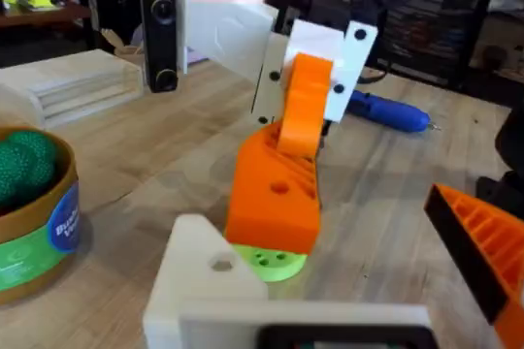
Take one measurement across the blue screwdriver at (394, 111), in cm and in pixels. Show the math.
True span ~ 4.6 cm
Endpoints: (390, 126), (398, 102)
Apparent span = sqrt((398 - 390)**2 + (126 - 102)**2) = 25 px
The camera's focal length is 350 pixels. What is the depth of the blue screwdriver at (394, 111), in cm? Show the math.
Depth = focal length * true span / apparent span = 350 * 4.6 / 25 = 64.4 cm
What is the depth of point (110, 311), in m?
0.304
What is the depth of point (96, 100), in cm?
58.0
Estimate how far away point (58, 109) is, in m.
0.532
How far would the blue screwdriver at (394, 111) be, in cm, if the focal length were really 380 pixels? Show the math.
Depth = focal length * true span / apparent span = 380 * 4.6 / 25 = 69.9 cm
